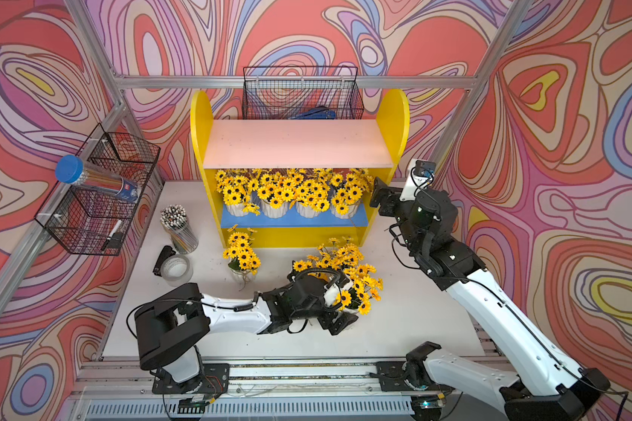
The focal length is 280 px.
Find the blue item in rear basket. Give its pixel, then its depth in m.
(323, 112), 0.896 m
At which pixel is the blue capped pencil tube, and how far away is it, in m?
(73, 170), 0.625 m
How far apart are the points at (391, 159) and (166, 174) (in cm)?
94.3
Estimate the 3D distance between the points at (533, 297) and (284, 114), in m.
0.93
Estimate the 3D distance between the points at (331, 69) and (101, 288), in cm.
101.4
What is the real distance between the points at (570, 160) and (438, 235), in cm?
43.8
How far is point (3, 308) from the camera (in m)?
0.52
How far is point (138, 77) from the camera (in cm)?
90.7
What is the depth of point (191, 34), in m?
0.82
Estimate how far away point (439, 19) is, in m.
0.80
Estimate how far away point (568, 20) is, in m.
0.64
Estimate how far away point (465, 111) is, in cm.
97.7
